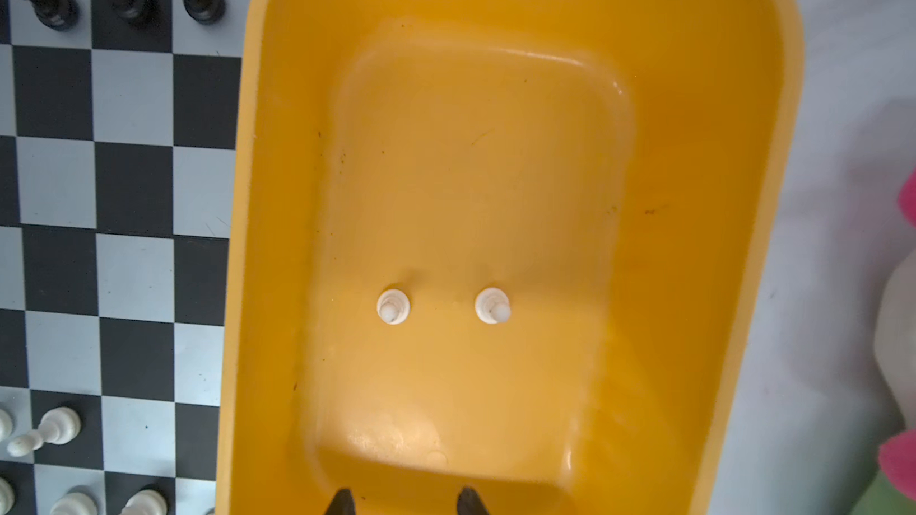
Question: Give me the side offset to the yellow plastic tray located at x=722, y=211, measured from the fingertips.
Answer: right 10.7 centimeters

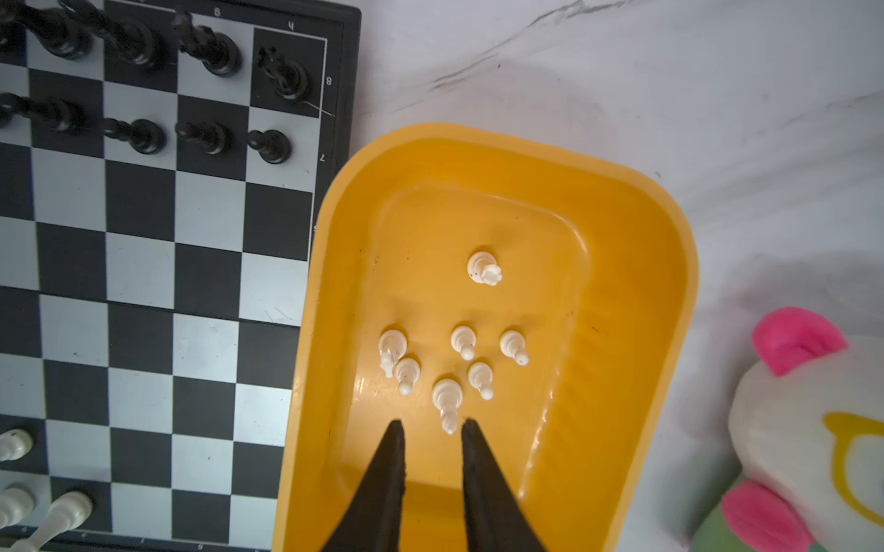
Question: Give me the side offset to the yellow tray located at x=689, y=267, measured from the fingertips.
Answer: right 11.1 centimeters

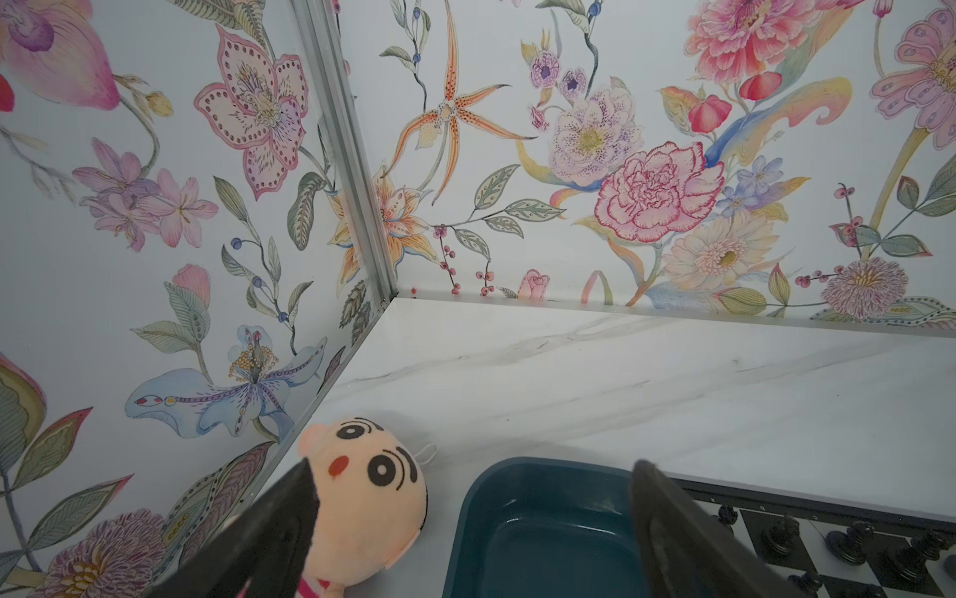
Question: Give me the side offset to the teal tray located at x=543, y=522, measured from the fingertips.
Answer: right 6.3 centimeters

